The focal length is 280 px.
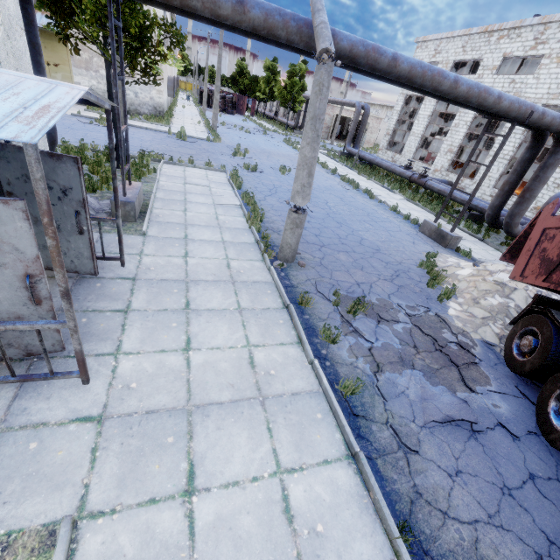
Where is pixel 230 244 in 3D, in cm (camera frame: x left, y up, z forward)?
(140, 100, 792)

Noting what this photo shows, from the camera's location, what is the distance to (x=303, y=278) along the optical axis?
720 centimetres

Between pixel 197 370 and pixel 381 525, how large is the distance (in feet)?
9.71

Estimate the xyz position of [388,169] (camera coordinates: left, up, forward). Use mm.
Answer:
(-9076, 9296, 23516)

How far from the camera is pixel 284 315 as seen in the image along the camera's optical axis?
5.79 meters

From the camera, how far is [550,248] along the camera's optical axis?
564 centimetres

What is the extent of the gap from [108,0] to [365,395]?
886 centimetres

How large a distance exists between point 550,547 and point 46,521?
542 centimetres

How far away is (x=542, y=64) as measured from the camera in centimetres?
1728

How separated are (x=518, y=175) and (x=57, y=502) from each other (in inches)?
665

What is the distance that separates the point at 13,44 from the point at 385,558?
28.9 feet

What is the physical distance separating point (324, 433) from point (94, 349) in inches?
139

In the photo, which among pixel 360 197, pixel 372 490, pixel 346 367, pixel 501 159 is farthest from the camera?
pixel 501 159

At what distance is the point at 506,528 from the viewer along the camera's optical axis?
3338mm

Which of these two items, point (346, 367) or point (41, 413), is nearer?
point (41, 413)

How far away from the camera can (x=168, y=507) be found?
2828 millimetres

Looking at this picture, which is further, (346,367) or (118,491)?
(346,367)

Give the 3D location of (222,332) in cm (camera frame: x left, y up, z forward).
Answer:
(103, -93, 502)

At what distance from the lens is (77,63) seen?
2125cm

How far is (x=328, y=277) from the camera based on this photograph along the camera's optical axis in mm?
7523

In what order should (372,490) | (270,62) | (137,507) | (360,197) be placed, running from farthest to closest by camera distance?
1. (270,62)
2. (360,197)
3. (372,490)
4. (137,507)

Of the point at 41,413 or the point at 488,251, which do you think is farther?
the point at 488,251

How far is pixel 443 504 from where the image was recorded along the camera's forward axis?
3.41 meters
